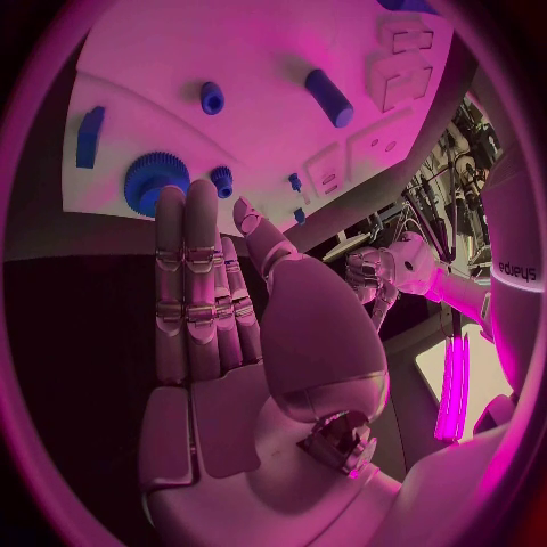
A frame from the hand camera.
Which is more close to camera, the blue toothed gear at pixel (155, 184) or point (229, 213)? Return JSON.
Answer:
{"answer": "blue toothed gear at pixel (155, 184)"}
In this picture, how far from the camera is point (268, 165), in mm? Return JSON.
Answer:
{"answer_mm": 159}
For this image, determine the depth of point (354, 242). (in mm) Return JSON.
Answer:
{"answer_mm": 1439}
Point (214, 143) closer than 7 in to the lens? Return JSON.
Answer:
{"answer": true}
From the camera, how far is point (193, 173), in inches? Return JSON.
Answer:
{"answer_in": 4.9}
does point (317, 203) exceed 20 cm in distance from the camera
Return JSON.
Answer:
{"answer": true}
